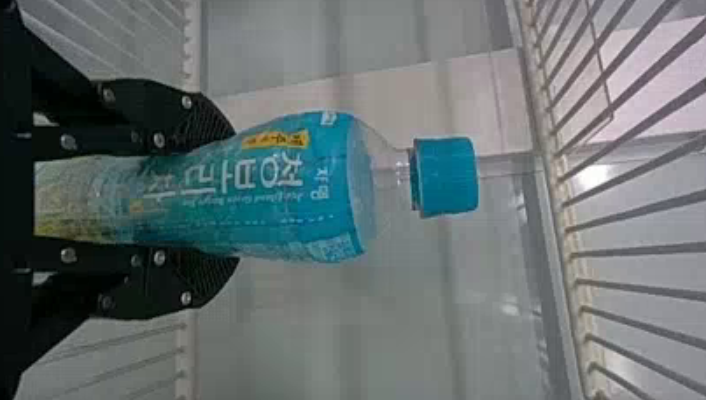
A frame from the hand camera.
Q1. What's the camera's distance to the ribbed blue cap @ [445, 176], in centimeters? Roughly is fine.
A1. Roughly 13 centimetres

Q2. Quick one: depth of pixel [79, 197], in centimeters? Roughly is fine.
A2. Roughly 16 centimetres

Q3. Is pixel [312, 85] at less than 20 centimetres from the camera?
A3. No

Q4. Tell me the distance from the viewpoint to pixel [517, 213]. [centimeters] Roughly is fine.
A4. Roughly 28 centimetres

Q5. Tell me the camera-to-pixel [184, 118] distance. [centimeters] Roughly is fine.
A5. Roughly 16 centimetres

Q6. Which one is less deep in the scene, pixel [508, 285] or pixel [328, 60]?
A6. Pixel [508, 285]

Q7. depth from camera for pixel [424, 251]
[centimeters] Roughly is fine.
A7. Roughly 30 centimetres

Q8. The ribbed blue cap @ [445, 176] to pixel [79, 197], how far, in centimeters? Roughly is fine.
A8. Roughly 15 centimetres

